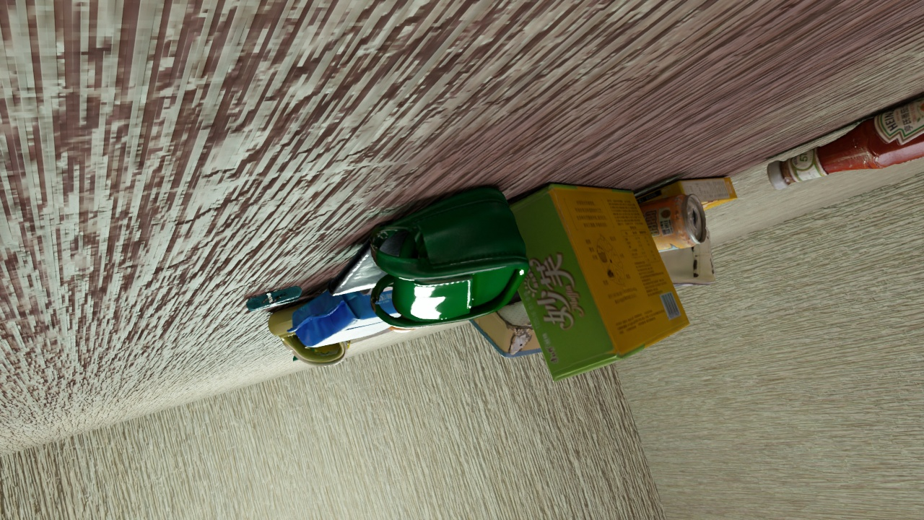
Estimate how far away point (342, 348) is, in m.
1.03
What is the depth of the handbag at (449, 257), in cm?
52.3
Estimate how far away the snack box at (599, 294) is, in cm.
63.2
